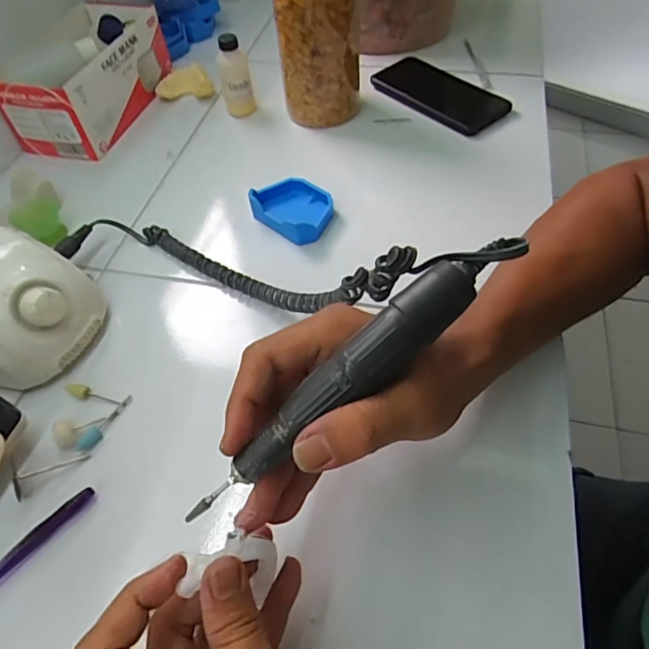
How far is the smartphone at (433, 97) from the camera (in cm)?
61.1
